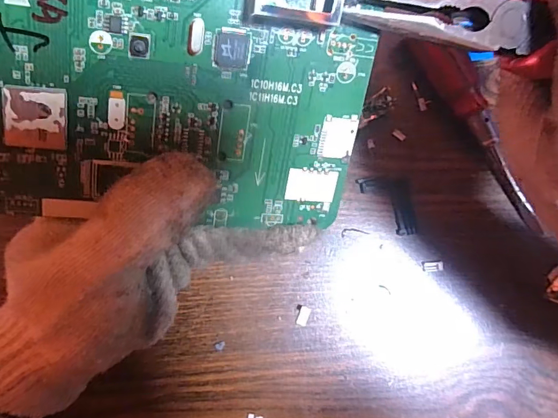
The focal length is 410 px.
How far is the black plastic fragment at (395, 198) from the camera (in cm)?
24.9
